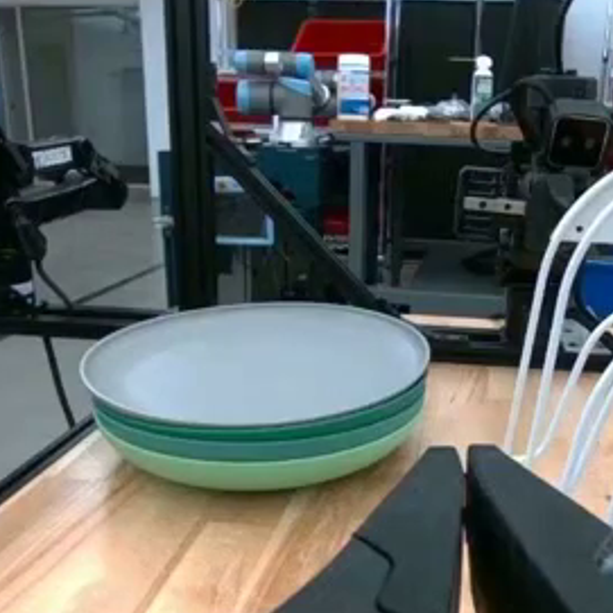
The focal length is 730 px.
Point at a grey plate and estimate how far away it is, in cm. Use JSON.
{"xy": [254, 360], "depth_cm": 64.0}
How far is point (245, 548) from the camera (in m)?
0.44
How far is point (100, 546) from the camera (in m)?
0.44
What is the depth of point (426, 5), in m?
4.04
